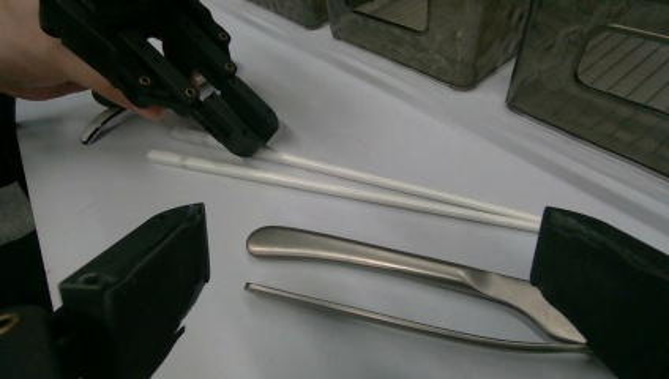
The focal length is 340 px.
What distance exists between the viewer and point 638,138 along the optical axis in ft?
0.54

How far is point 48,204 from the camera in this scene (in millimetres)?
234

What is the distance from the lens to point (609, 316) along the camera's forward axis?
6.8 centimetres

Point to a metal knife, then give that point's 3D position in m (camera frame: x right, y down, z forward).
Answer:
(379, 256), at (0.022, 0.031, 0.162)

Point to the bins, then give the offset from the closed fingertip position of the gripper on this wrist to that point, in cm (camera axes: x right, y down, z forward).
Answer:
(441, 40), offset (6.0, -10.5, 10.7)

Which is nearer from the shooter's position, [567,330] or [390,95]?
[567,330]

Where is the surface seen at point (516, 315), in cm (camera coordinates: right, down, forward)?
(7.4, 5.0, 13.7)

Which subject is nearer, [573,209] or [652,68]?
[573,209]

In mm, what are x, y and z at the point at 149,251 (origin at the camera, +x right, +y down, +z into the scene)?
(-34, 11, 63)

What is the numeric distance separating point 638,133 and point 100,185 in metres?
0.32

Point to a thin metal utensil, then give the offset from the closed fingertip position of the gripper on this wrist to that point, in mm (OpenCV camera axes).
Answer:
(379, 315), offset (10, 44, 32)

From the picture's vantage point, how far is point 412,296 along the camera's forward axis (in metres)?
0.15

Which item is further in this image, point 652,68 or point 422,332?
point 652,68

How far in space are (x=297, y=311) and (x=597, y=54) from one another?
259mm

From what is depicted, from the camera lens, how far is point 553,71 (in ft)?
0.58

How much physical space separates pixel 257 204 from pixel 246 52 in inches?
7.38

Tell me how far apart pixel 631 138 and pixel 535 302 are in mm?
100

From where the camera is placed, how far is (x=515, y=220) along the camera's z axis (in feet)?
0.54

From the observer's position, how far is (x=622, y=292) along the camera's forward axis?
0.07 meters

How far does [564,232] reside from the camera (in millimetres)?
77
